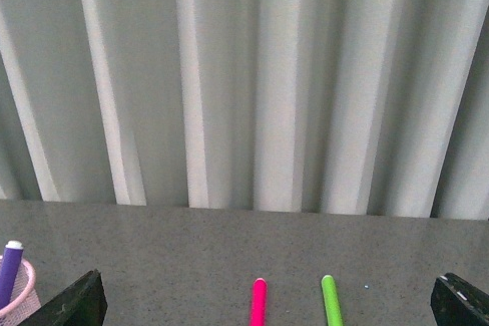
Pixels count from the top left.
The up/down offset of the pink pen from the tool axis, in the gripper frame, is twenty-six centimetres down.
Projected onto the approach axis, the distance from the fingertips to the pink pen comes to twenty-four centimetres.
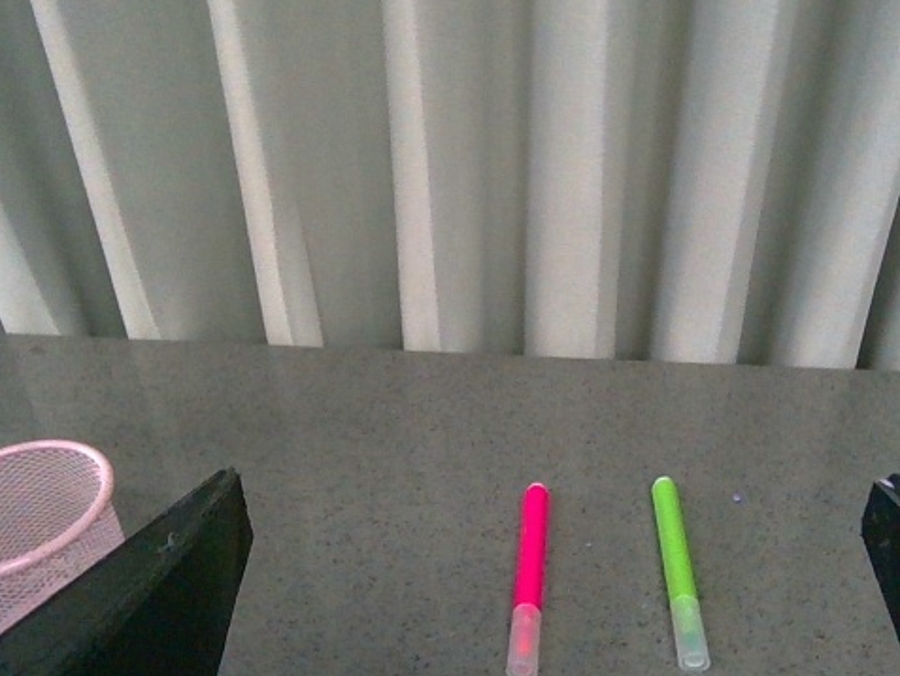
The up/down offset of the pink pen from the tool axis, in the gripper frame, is twenty-six centimetres down.
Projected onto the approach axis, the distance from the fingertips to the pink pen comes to twenty-five centimetres.
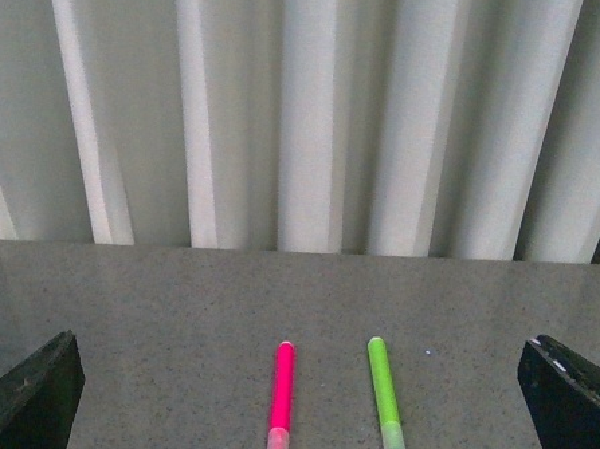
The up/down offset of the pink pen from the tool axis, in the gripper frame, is twenty-six centimetres down.
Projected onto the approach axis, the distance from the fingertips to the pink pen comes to twenty-five centimetres.
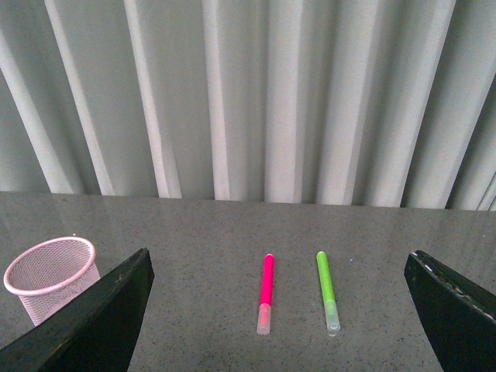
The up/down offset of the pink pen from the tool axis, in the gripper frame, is twenty-six centimetres down.
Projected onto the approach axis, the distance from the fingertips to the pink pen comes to twenty-four centimetres.
